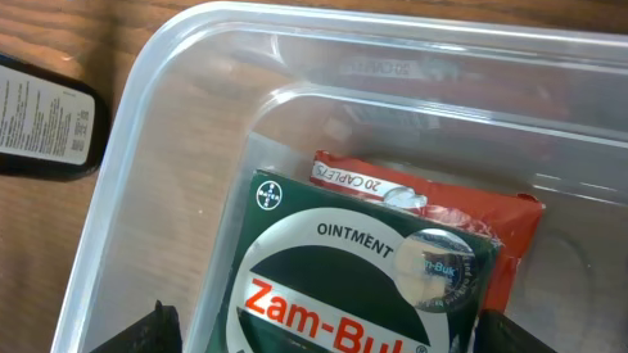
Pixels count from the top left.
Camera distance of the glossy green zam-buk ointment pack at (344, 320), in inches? It's roughly 3.7 in from the lens.
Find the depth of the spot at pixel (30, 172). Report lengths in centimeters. 19.1 cm.
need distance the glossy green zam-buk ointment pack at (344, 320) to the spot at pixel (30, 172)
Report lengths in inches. About 6.7 in apart.
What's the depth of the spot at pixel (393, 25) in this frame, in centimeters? Close to 6.5 cm.
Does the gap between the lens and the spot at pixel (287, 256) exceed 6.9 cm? yep
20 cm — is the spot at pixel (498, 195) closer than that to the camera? yep
